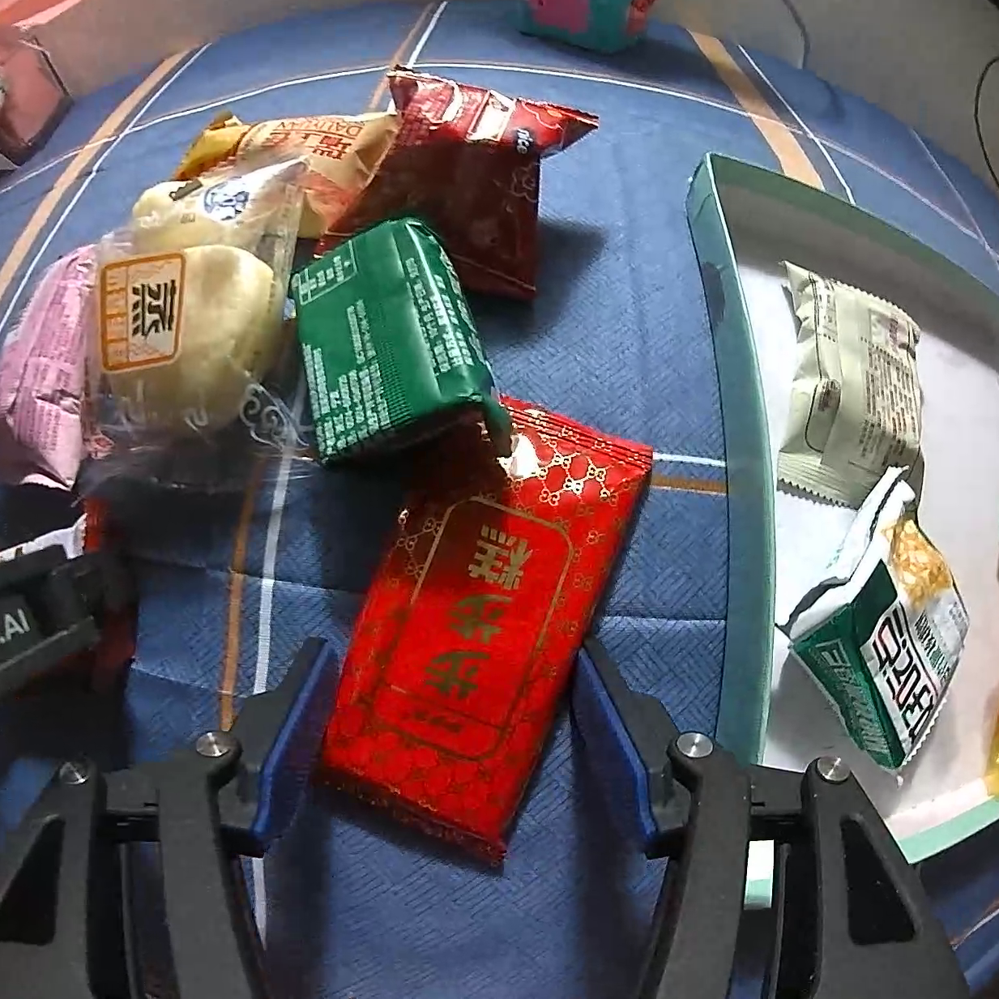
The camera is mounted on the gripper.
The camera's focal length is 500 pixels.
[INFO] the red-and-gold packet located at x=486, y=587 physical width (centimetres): 5
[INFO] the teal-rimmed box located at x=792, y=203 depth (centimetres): 13
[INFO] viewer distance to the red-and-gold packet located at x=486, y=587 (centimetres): 11
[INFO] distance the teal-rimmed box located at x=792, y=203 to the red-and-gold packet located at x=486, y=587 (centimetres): 19
